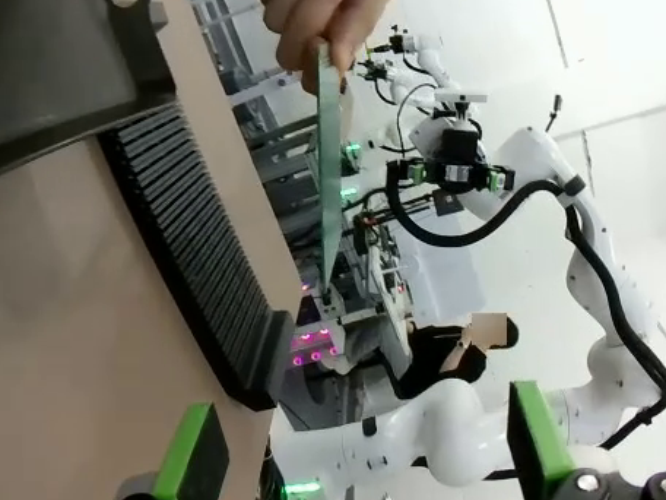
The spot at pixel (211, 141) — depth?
0.74 metres

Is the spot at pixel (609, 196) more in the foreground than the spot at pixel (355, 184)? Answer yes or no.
no

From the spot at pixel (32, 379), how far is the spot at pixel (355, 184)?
2.25 metres

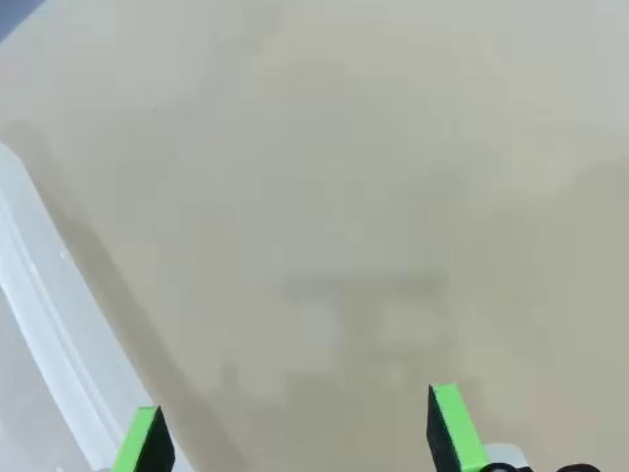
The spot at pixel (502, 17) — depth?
0.26 metres

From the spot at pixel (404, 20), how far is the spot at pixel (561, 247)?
0.16 metres

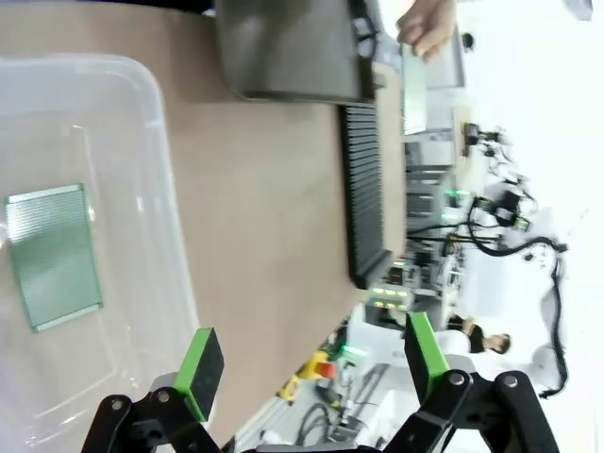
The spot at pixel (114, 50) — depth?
0.27 metres

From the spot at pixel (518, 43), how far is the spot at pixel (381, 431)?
4.07 metres

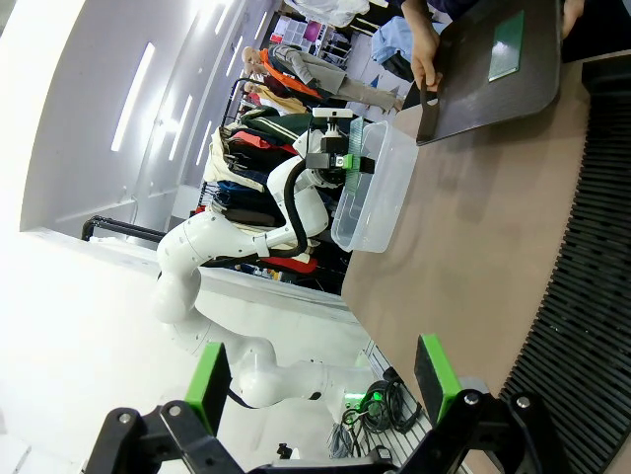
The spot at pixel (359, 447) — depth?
0.91 metres

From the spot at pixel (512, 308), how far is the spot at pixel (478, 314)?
0.07 metres

